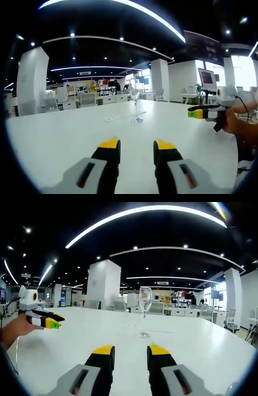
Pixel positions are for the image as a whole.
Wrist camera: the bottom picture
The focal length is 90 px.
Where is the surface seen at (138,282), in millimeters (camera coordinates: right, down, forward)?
(512, -1438, 5222)

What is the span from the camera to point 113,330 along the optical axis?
44.1cm

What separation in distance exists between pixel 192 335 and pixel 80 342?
519mm

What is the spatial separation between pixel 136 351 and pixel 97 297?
2.93 m

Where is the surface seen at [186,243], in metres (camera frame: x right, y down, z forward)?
(1.732, -1.904, 1.676)

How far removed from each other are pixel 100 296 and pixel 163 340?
2.83m

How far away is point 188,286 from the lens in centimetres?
484.9

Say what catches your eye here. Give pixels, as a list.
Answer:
- white table (209, 347)
- stemmed glass (145, 310)

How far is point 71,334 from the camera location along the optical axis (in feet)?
1.05

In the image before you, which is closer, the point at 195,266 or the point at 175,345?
the point at 175,345

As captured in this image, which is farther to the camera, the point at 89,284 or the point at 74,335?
the point at 89,284

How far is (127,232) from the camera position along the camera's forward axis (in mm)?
1713

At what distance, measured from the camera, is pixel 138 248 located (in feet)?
7.73

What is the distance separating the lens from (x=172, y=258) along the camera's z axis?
9.308ft

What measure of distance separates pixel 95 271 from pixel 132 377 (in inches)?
131.80

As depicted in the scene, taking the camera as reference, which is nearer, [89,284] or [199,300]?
[89,284]

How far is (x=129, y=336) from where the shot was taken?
1.243ft

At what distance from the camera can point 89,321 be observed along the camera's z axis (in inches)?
23.50
